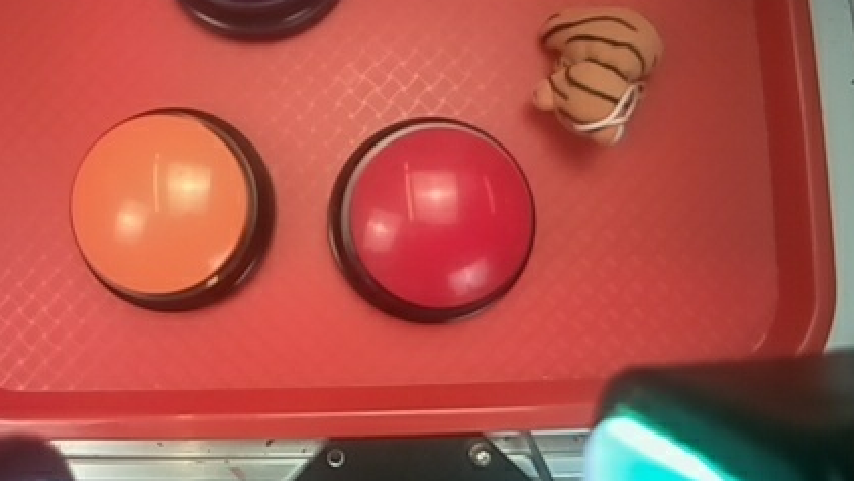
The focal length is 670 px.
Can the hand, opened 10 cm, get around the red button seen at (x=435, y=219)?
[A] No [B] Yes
B
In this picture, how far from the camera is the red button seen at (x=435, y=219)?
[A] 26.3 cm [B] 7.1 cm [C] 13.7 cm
A
